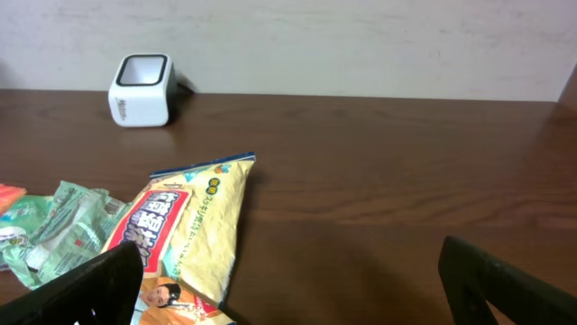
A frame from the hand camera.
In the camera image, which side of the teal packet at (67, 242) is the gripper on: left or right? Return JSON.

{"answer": "right"}

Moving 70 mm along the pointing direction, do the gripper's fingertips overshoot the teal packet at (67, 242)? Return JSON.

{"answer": false}

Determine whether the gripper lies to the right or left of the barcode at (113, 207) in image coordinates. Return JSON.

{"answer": "right"}

